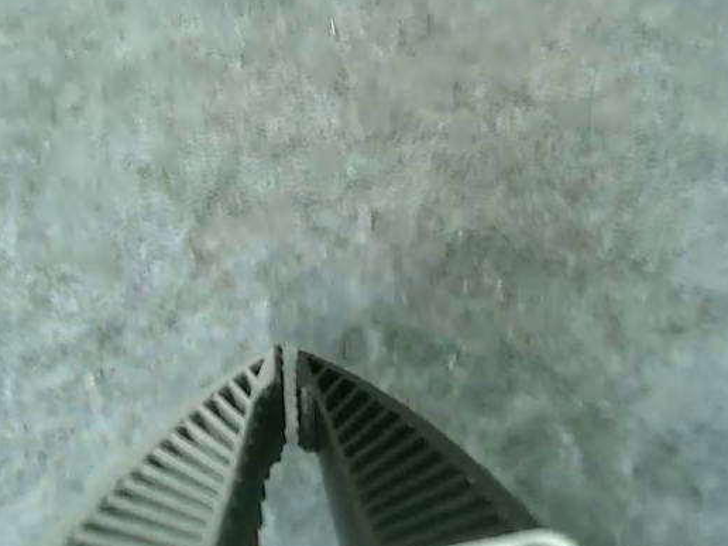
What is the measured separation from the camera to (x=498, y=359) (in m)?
0.16

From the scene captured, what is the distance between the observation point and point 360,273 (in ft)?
0.56

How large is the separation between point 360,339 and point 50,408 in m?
0.08

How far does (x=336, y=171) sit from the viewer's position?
0.18 meters

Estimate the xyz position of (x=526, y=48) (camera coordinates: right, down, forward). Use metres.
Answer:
(0.049, -0.068, 0.195)

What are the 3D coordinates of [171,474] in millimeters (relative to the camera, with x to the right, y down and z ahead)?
(-29, 31, 96)

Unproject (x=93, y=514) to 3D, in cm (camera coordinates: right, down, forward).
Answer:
(-3.7, 3.3, 8.7)

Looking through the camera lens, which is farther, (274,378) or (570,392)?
(570,392)

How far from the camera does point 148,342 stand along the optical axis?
0.541 ft

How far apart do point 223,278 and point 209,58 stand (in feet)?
0.24

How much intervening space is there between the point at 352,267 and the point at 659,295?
7.9cm

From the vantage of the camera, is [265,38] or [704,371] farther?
[265,38]

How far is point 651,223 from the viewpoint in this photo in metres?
0.17

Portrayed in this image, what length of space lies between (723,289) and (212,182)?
139 millimetres

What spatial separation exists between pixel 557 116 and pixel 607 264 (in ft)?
0.15

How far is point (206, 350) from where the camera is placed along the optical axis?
164 mm

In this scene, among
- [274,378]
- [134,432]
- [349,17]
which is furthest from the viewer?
[349,17]

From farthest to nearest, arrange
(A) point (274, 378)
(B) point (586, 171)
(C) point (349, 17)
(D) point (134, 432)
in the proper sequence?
1. (C) point (349, 17)
2. (B) point (586, 171)
3. (D) point (134, 432)
4. (A) point (274, 378)

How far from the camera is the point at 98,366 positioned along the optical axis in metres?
0.16

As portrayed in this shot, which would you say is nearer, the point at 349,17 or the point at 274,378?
the point at 274,378

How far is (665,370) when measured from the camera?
0.16 metres

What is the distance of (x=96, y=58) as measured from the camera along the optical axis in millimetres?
198

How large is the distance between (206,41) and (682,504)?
182 millimetres
